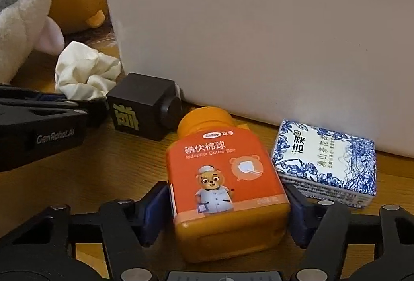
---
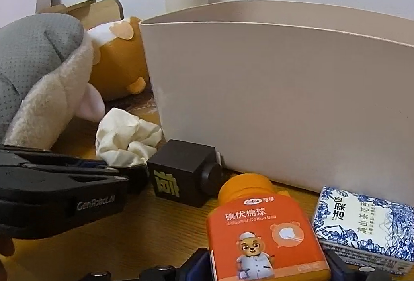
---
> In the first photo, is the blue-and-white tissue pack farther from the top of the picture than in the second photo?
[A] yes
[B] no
[B]
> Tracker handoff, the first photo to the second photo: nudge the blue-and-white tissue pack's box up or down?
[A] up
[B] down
[B]
